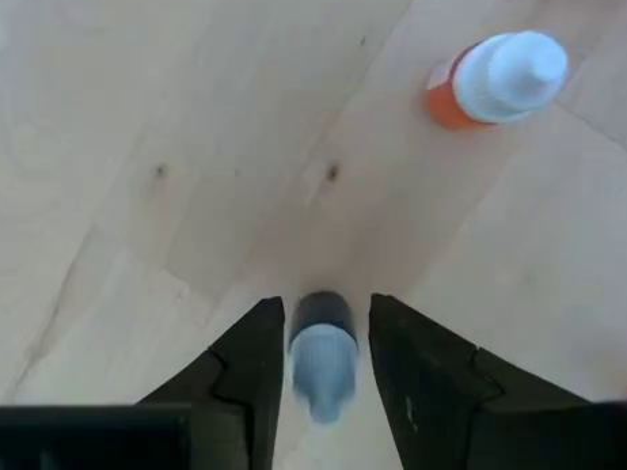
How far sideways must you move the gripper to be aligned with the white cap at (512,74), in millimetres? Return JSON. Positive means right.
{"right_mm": 31}
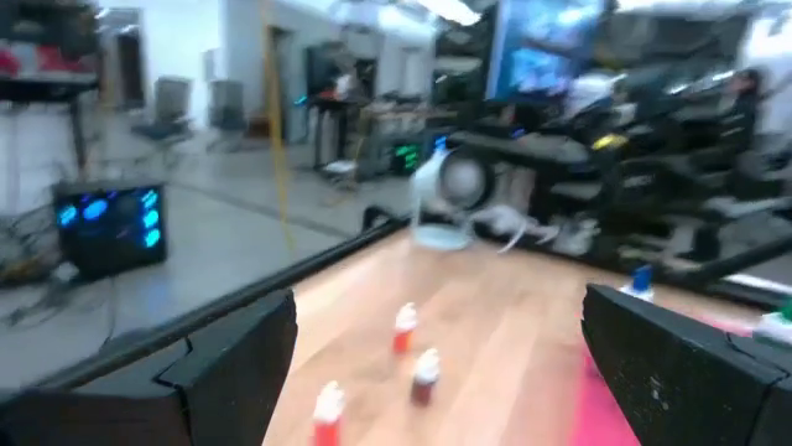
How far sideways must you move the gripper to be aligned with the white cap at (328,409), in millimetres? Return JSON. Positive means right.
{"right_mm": -62}
